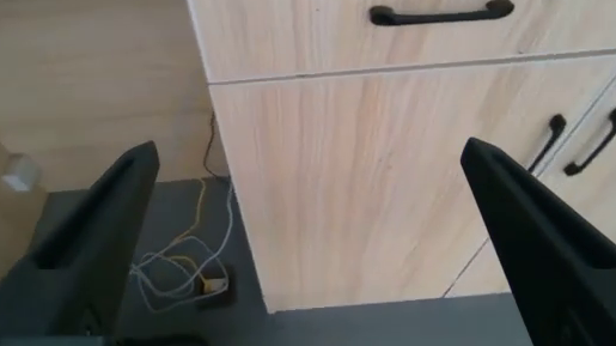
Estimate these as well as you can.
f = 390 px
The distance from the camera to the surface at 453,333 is 1.022 m.
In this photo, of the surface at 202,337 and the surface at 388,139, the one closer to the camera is the surface at 388,139.
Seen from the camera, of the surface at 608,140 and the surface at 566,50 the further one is the surface at 608,140.
